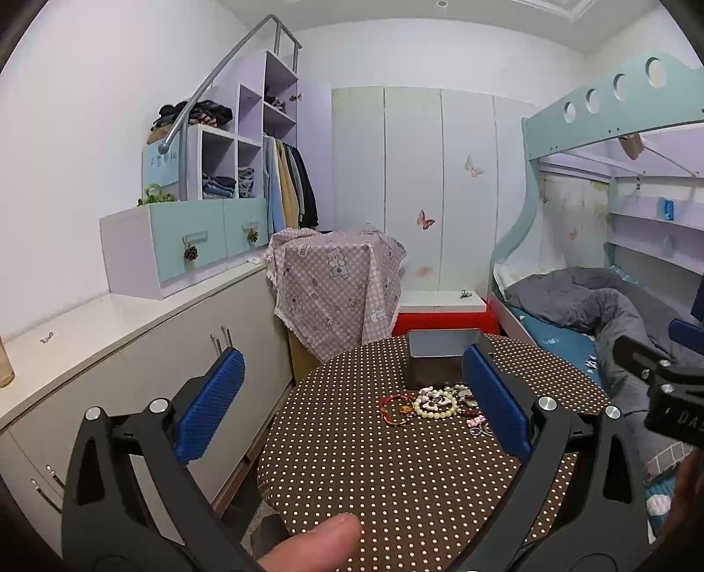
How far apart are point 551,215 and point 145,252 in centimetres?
230.5

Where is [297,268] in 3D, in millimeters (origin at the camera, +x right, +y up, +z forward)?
(-252, 17, 1208)

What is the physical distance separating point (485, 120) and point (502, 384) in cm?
199.5

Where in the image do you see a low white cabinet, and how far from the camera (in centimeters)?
[132, 352], 45.5 centimeters

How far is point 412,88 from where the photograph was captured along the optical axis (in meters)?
1.54

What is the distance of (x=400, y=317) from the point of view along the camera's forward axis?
1588mm

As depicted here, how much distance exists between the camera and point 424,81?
4.952ft

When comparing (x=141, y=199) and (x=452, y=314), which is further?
(x=452, y=314)

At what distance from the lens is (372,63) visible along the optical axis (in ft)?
5.00

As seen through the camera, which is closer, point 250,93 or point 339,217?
point 250,93

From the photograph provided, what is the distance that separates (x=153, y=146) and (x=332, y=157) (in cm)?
118.2

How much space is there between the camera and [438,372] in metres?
0.40

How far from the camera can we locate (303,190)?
1587 mm

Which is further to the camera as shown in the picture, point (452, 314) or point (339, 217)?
point (339, 217)

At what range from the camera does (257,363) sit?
1053 mm

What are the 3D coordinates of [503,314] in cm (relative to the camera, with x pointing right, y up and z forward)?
(92.9, -25.9, 148.7)

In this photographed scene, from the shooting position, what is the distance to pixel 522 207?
1.61 m

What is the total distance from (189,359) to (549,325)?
152.7cm
